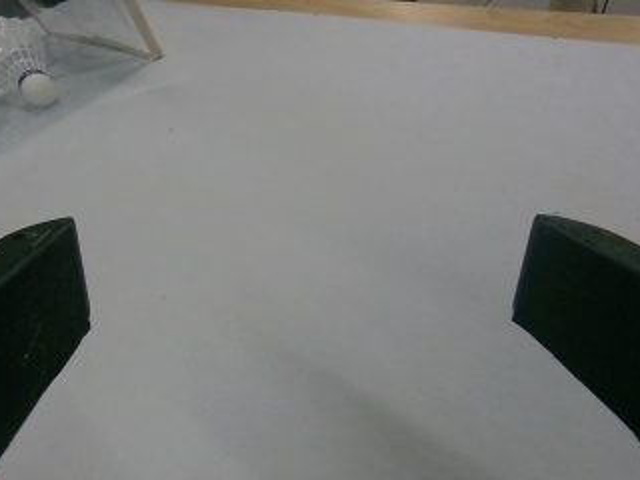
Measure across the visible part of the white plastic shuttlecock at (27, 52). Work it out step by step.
True span: about 4.8 cm
Edges: (4, 76), (41, 39)
Span in pixels = sqrt((41 - 4)^2 + (76 - 39)^2) = 52 px
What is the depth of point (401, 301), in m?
0.174
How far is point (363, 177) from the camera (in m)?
0.232
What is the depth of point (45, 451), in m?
0.157
